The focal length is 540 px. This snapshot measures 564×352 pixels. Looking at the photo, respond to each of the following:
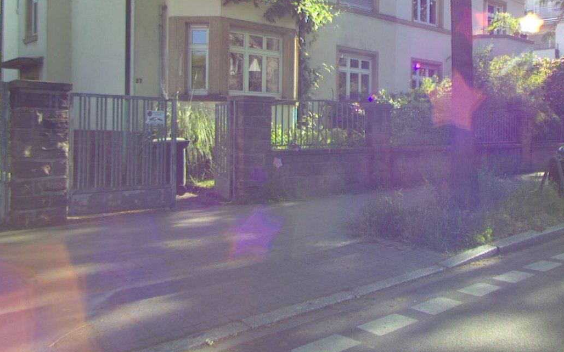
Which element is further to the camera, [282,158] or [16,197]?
[282,158]

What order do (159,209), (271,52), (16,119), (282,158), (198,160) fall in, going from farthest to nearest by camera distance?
(271,52)
(198,160)
(282,158)
(159,209)
(16,119)

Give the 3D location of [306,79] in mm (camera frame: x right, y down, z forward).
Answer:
(767, -2862, 16638)

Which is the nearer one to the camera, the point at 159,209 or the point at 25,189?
the point at 25,189

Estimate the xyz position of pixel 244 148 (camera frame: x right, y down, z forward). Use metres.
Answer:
(-0.62, -0.45, 9.30)

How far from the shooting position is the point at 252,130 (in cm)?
932

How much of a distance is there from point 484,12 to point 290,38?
12441mm

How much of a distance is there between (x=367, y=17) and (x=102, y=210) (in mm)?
12974

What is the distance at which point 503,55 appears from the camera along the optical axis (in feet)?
65.9

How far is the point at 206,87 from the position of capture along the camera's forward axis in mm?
13507

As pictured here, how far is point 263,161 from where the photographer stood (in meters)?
9.54

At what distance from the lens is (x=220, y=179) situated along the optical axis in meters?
10.2

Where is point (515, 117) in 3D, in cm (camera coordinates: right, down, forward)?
(691, -165, 1562)

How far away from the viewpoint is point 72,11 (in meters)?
16.2

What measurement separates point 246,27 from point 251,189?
5840 mm

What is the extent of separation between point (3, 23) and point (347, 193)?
18.2 m

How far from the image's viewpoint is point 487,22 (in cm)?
2351

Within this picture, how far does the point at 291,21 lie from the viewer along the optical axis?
14547 millimetres

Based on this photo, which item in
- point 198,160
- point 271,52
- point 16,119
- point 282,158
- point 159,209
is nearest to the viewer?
point 16,119

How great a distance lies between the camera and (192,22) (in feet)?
43.9

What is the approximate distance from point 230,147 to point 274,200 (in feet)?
3.77

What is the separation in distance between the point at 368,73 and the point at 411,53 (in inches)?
86.1

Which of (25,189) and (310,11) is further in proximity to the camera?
(310,11)
